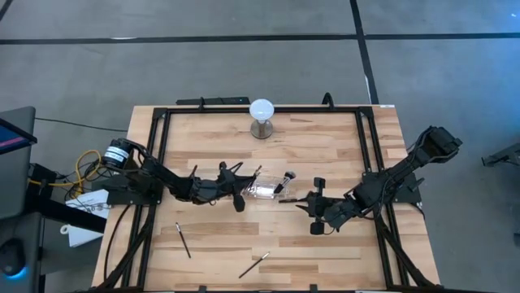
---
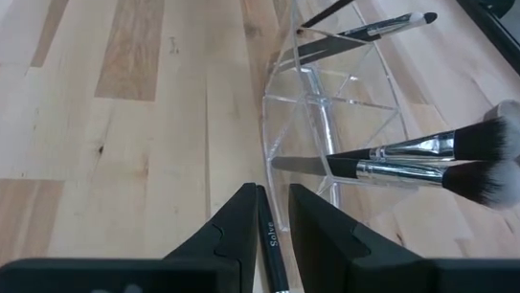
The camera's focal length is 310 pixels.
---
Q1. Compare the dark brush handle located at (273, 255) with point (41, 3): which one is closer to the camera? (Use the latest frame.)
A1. the dark brush handle located at (273, 255)

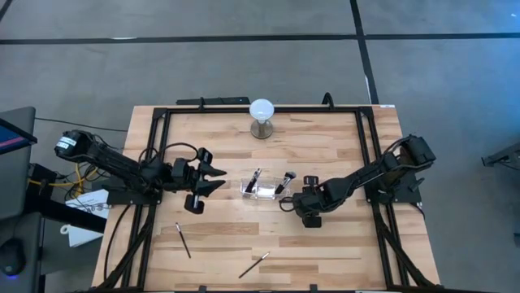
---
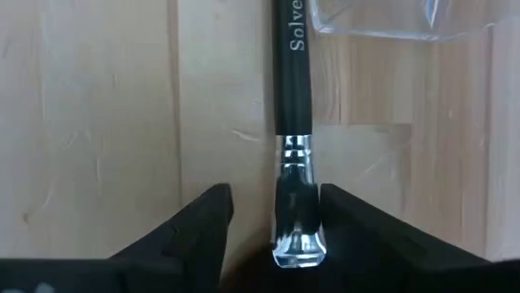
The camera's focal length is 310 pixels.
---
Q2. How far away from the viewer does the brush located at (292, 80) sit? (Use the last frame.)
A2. 92 mm

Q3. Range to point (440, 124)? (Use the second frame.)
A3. 340 mm

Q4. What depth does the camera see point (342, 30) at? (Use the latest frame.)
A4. 99 mm

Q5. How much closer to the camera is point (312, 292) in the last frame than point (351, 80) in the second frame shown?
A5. 232 mm

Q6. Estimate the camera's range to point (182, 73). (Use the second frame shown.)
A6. 276 mm

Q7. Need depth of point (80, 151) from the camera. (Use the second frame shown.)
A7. 208 mm

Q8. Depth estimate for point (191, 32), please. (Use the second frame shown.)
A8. 311 mm

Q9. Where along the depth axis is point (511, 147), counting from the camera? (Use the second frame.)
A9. 138 mm

